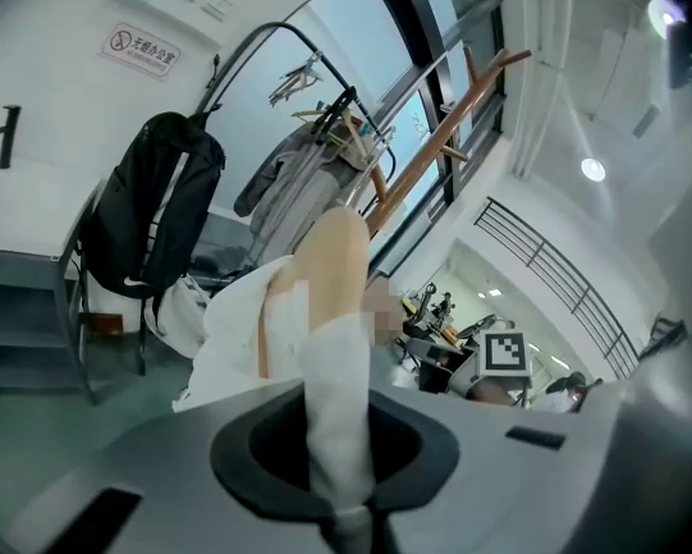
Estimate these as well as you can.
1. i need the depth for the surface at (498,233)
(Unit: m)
3.824
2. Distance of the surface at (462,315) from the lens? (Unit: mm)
5496
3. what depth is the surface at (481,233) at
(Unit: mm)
3984
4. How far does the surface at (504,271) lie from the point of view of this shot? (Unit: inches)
144.8
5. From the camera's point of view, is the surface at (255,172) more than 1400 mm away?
Nope
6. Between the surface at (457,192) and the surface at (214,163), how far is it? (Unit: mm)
3680
